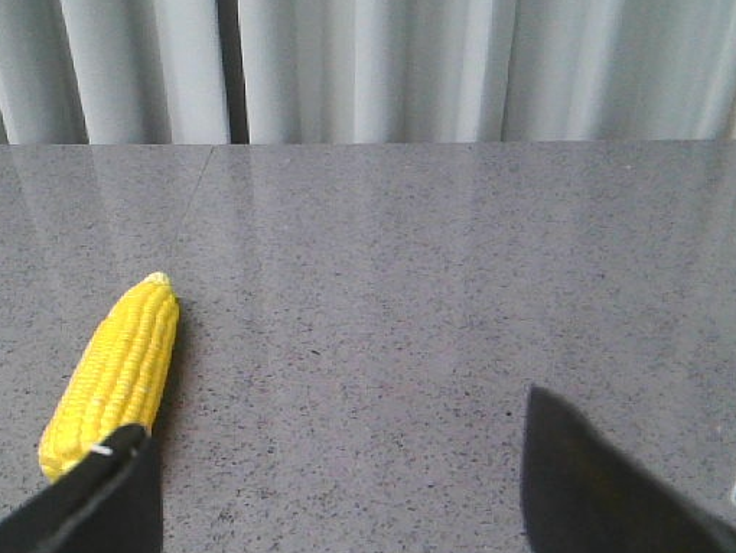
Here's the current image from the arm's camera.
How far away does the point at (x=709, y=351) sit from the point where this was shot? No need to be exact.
It's roughly 0.46 m from the lens.
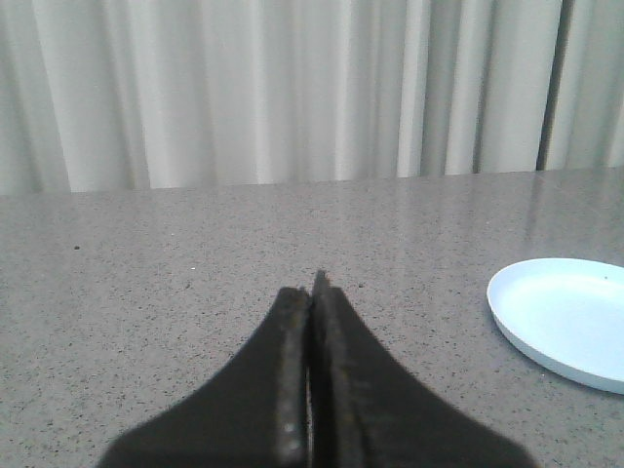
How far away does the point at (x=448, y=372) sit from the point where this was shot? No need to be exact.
It's roughly 0.38 m from the lens.
